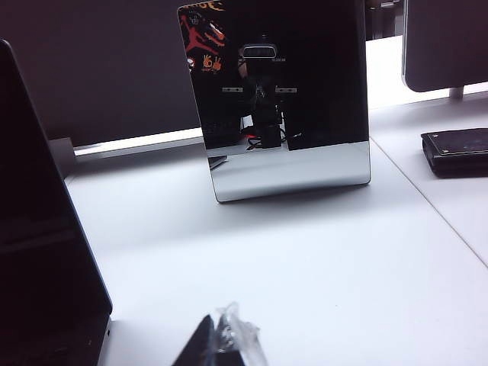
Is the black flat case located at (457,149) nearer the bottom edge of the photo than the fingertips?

no

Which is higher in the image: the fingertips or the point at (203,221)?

the point at (203,221)

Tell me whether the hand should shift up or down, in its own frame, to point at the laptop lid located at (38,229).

down

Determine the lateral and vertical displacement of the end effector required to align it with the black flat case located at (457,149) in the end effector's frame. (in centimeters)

25.8 centimeters to the right, 10.7 centimeters down

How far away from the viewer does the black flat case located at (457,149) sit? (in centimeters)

about 42.6 centimeters

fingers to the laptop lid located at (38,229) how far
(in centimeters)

about 19.9 centimeters

